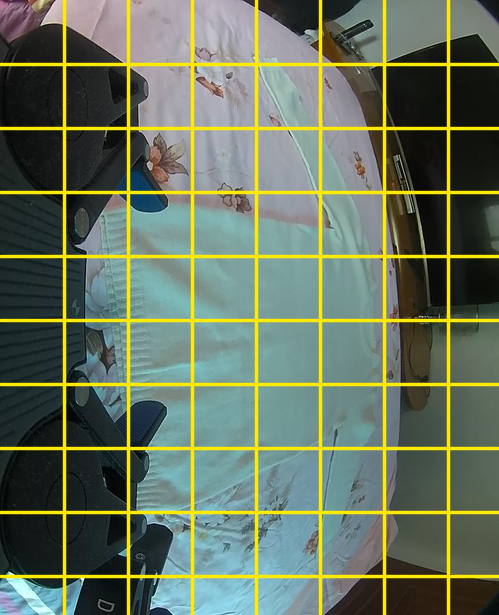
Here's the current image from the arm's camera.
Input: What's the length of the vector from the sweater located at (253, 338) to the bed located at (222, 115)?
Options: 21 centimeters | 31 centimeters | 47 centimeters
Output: 31 centimeters
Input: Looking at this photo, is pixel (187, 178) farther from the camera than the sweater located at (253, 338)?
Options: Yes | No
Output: No
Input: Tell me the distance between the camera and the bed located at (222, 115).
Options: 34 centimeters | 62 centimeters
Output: 34 centimeters
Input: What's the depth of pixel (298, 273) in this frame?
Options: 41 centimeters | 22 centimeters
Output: 41 centimeters
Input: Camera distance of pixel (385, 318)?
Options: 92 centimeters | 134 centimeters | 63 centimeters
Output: 63 centimeters
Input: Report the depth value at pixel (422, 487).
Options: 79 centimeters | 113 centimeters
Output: 113 centimeters
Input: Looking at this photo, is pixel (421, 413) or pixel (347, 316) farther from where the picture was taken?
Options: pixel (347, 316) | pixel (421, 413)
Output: pixel (421, 413)
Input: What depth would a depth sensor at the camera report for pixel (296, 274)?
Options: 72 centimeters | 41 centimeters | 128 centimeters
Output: 41 centimeters
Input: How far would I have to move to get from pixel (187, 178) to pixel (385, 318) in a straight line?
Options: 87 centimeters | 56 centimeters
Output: 56 centimeters
